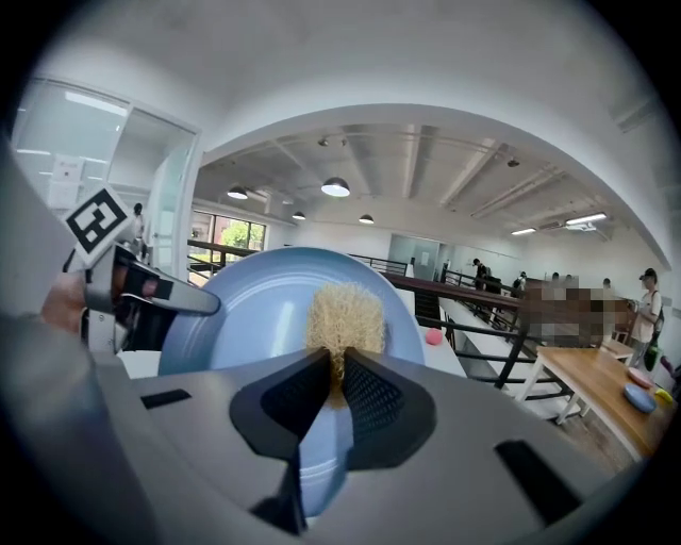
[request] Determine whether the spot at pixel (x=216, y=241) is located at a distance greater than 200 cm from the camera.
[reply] yes
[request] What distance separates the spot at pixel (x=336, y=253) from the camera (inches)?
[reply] 7.6 in
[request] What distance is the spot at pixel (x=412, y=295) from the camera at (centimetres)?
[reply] 407.2 cm
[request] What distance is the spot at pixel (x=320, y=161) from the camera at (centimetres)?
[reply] 416.5 cm
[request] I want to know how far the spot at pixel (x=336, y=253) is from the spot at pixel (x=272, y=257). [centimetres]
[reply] 8.3 cm
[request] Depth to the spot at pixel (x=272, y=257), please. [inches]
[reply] 7.8 in
